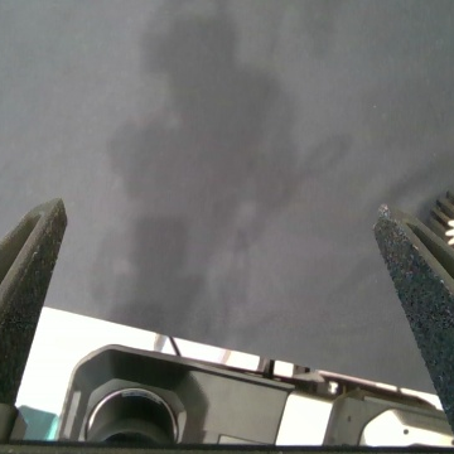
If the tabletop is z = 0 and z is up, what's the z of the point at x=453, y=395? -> 22.5 cm.
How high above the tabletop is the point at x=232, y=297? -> 0.0 cm.
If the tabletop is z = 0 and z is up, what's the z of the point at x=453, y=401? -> 22.6 cm.
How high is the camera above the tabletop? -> 29.1 cm.
